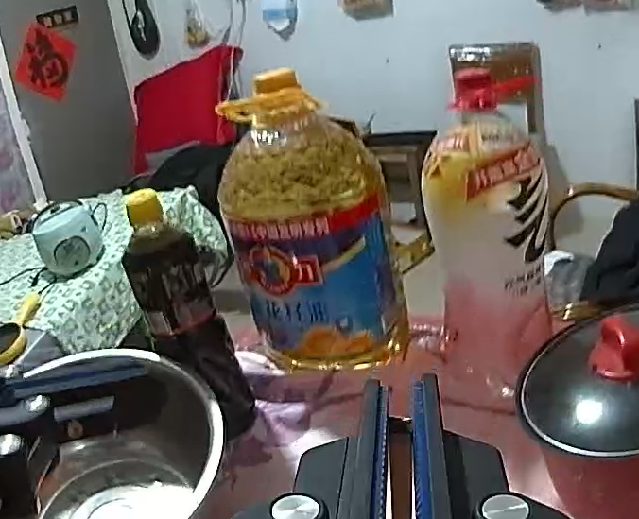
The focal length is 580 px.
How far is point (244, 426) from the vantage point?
0.597 metres

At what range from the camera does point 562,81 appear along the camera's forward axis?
2191 millimetres

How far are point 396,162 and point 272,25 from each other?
0.923 m

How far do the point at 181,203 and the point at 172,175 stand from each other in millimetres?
597

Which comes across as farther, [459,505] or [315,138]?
[315,138]

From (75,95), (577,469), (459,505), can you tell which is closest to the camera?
(459,505)

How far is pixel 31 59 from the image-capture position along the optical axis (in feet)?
8.308

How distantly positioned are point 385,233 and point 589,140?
2062 mm

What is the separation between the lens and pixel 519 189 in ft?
1.393

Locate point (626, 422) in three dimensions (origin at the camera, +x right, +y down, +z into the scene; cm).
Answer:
(18.6, 10.3, 31.4)

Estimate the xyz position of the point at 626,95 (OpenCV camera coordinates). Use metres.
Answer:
(1.245, -0.683, 2.087)

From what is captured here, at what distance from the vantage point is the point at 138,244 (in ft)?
1.717

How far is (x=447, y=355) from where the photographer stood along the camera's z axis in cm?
54.9

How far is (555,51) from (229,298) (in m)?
1.776

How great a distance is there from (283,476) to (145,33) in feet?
9.751

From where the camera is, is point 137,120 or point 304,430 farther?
point 137,120

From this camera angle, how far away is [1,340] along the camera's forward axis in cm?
148.4

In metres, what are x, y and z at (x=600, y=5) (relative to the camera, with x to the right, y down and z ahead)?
(1.086, -1.017, 1.953)

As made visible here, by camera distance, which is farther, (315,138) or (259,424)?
(259,424)

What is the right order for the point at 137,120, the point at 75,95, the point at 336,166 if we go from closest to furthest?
the point at 336,166
the point at 75,95
the point at 137,120

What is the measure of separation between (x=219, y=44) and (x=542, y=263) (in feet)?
8.838

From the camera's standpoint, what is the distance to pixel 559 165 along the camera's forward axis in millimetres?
2379

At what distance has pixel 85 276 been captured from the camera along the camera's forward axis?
68.44 inches
